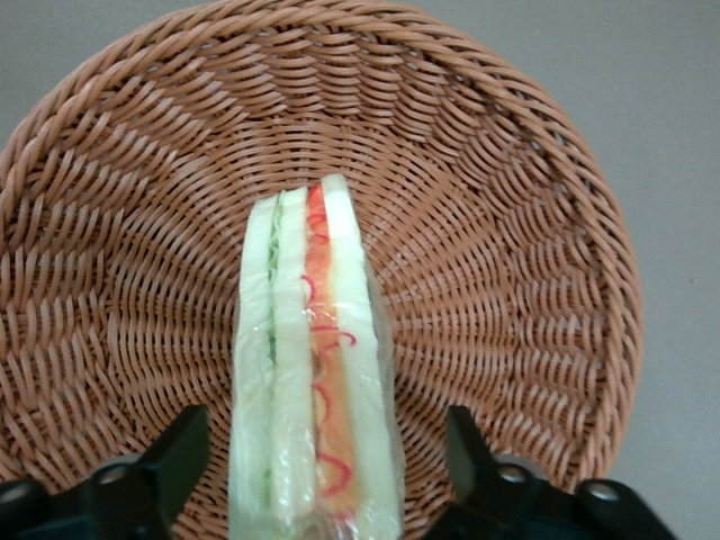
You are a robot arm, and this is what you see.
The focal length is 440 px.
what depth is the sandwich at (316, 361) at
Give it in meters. 0.146
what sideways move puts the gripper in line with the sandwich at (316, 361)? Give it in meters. 0.003 left
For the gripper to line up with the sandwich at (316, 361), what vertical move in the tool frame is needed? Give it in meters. 0.026 up
